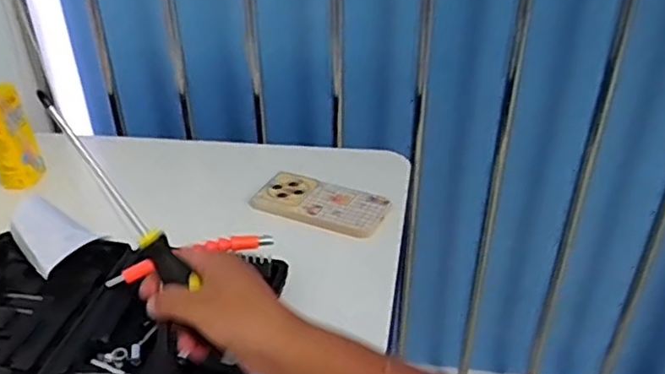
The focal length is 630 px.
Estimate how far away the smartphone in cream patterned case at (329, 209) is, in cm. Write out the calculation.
Opposite edges: (260, 188), (383, 221)
Physical span ≈ 15.0 cm
Apparent span = √((383 - 260)² + (221 - 188)²) = 127 px
Depth = focal length × physical span / apparent span = 630 × 15.0 / 127 = 74.4 cm
